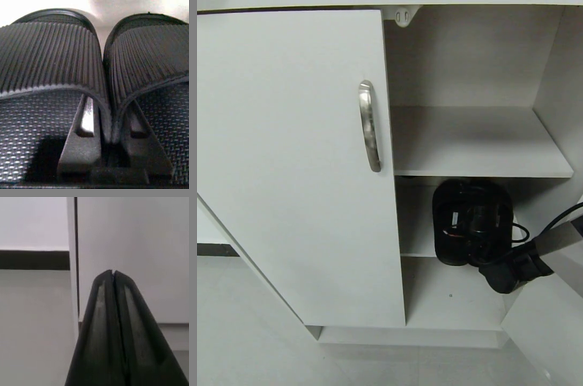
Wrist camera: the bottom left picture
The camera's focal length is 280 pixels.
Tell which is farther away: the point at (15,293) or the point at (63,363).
the point at (15,293)
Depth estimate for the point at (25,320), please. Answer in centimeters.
62.0 centimeters
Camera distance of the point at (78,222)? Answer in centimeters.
32.9 centimeters
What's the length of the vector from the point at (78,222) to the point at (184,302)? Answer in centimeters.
23.3 centimeters
